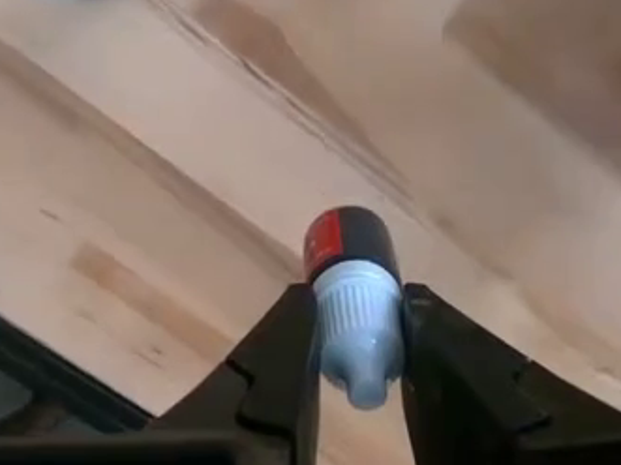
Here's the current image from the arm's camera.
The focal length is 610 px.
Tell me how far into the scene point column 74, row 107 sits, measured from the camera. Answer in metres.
0.199

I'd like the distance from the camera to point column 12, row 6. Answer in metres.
0.187

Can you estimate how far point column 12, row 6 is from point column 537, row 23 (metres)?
0.162

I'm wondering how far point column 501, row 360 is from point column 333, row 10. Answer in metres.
0.136

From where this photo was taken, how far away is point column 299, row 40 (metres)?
0.185

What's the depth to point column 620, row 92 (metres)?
0.184

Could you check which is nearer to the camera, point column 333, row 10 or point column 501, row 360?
point column 501, row 360

